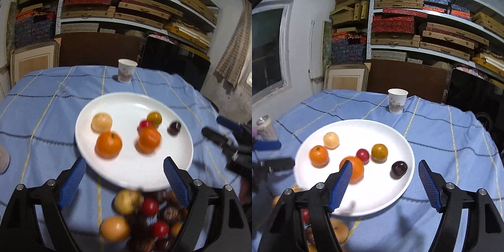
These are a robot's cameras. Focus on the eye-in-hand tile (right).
Looking at this photo, what's the depth of the small red cherry tomato at x=363, y=155? (in cm) Format: JSON
Answer:
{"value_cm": 24.1}
To pick up the white paper cup at x=397, y=101, how wide is it across? (in cm) Format: JSON
Answer:
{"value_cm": 6.1}
From this photo, how wide is the yellow-orange tomato at x=379, y=152? (in cm) Format: JSON
Answer:
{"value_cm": 3.5}
Which sits in front relative to the camera, the yellow-orange tomato at x=379, y=152 or the white paper cup at x=397, y=101? Format: JSON
Answer:
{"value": "yellow-orange tomato"}
